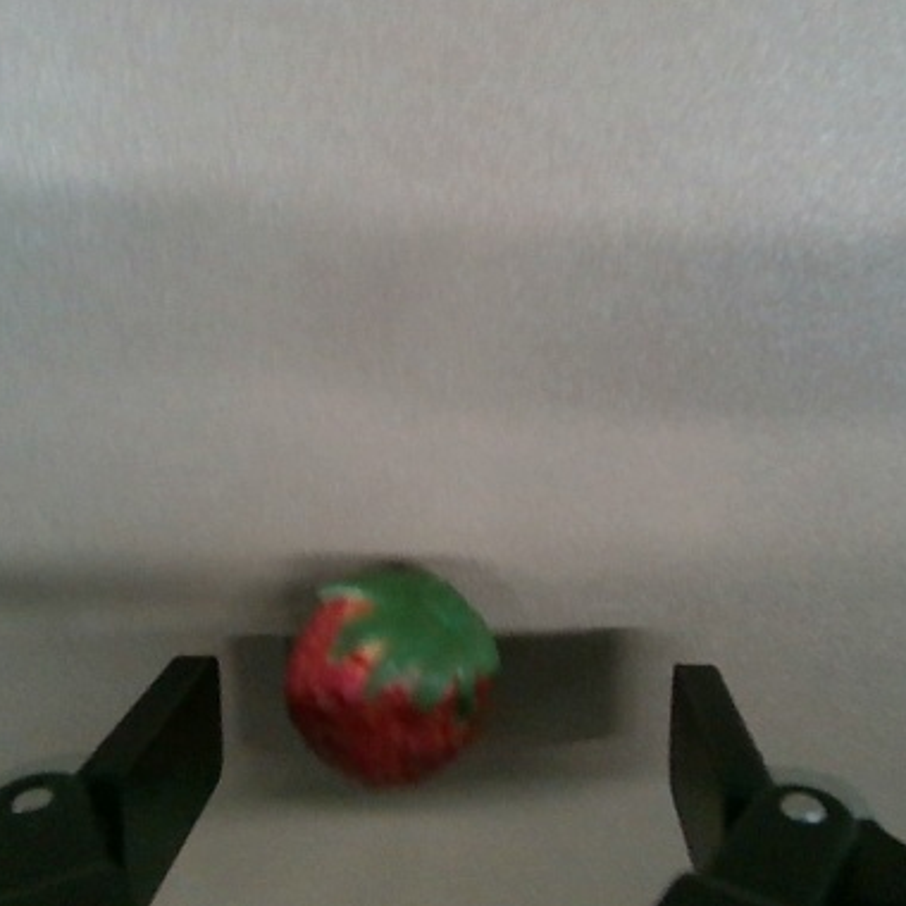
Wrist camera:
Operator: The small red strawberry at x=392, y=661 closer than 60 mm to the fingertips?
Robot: Yes
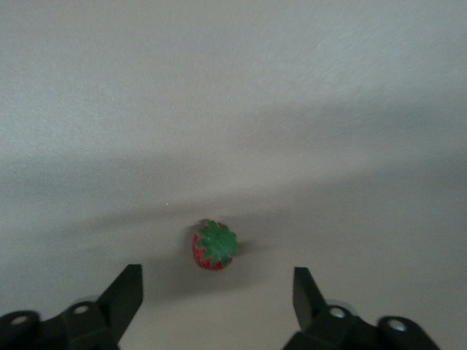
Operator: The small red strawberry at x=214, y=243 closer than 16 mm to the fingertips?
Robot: No
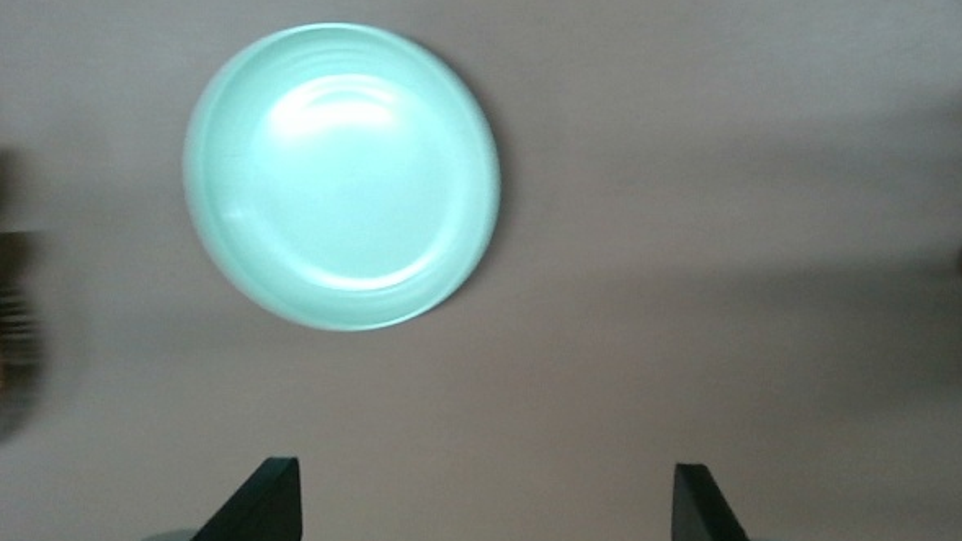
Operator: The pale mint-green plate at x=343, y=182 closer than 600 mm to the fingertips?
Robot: Yes
